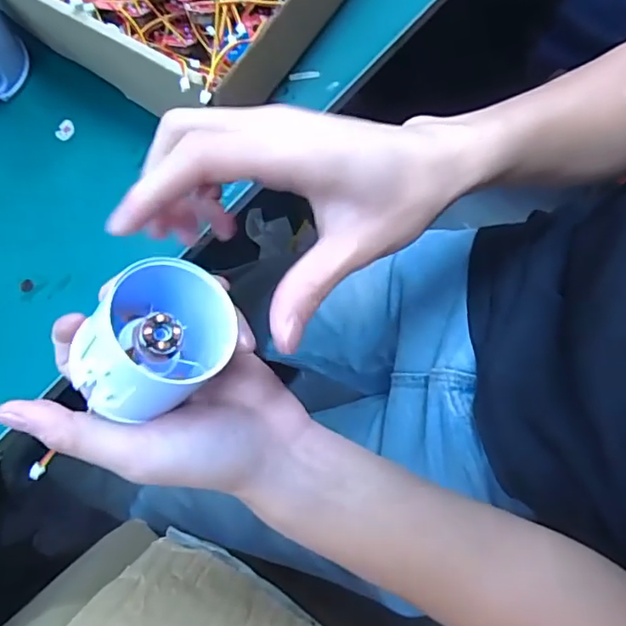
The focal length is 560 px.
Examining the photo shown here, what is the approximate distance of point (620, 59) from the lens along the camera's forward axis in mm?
346

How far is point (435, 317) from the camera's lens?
0.482 m

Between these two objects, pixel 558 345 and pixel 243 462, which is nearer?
pixel 243 462

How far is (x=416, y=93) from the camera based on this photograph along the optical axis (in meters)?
0.734

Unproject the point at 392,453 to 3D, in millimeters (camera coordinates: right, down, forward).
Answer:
(68, 119, 479)

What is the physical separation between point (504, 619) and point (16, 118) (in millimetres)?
377

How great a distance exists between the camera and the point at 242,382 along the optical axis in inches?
10.42

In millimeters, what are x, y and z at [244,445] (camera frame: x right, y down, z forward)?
(-29, 56, 236)

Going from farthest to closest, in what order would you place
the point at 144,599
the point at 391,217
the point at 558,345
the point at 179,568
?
the point at 558,345 > the point at 179,568 > the point at 144,599 > the point at 391,217

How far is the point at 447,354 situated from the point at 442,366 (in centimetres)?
1.2

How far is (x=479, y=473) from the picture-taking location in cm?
41.3

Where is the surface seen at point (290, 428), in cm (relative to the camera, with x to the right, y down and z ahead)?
(-1.0, 5.4, 26.3)

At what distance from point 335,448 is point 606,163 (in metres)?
0.238

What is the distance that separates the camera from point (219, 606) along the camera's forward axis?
284 millimetres

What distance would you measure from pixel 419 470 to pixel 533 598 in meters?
0.184

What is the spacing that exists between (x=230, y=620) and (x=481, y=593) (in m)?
0.122

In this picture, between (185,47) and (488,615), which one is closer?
(488,615)

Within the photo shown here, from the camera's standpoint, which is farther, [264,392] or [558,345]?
[558,345]

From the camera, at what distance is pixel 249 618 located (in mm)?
288

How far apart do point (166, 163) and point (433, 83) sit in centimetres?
62.7

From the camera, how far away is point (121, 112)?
0.330 m

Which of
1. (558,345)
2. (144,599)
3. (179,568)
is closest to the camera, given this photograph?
(144,599)

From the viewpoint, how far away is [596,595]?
0.286 meters
